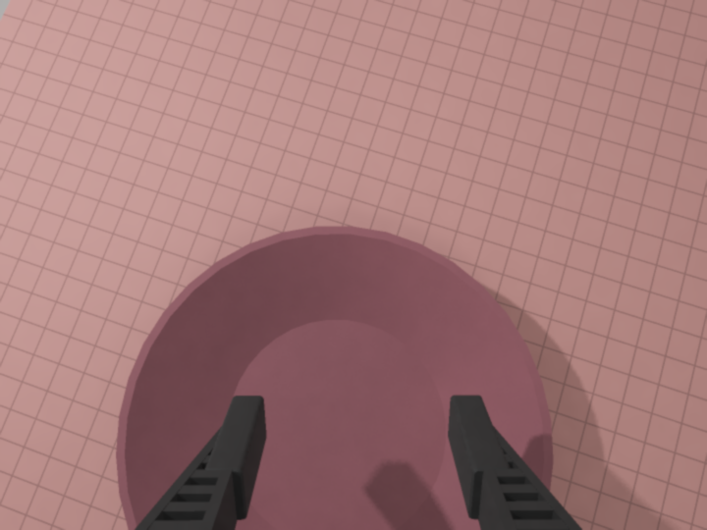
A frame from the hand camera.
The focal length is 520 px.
Question: the depth at the plate seen at 331,382, in millimetres? Reply in plain English.
Answer: Estimated at 197 mm.

Question: The point at 345,79 is how far from the camera, in millimetres? Reply in plain English.
Answer: 223 mm.

Question: Depth to the point at 488,147, please. Report lengths in millimetres. Reply in plain English.
Answer: Roughly 215 mm from the viewpoint.

Question: How far off is the plate seen at 331,382 from the point at 185,49, in millimetres? Reply in plain English.
Answer: My estimate is 157 mm.

Question: What distance separates the point at 492,240 from the point at 387,185, in millimetres? Reply in plain English.
Answer: approx 48 mm

Question: the depth at the point at 387,185, in millimetres? Reply in plain English.
Answer: Somewhere near 214 mm.

Question: What is the true 3D distance from the point at 221,255 to the point at 488,147, in millimetres? Reply in plain English.
Answer: My estimate is 119 mm.

Question: Estimate the real-world distance between the point at 271,214 and the point at 345,79. Report lengths in millimetres. Reply in plain English.
Answer: Looks like 67 mm.

